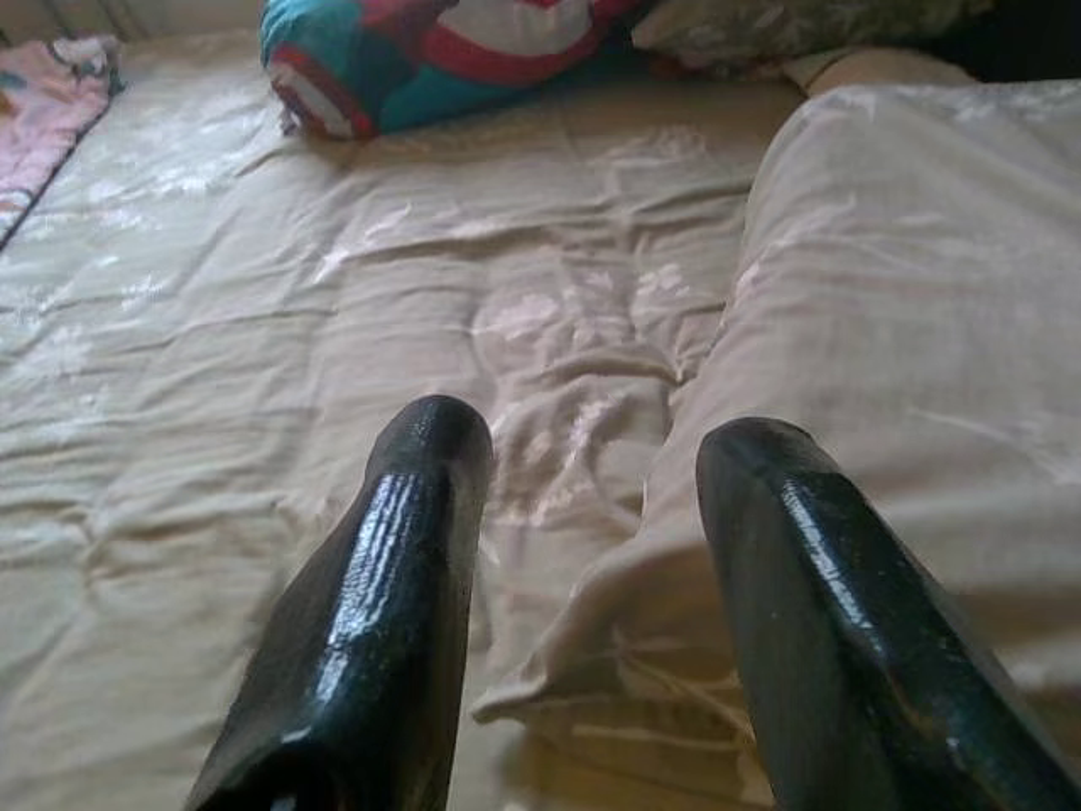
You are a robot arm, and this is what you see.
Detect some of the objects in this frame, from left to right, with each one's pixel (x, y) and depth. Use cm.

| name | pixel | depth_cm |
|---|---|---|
| pink blanket | [51, 95] | 94.3 |
| teal and red pillow | [343, 68] | 75.2 |
| beige blanket | [907, 289] | 37.6 |

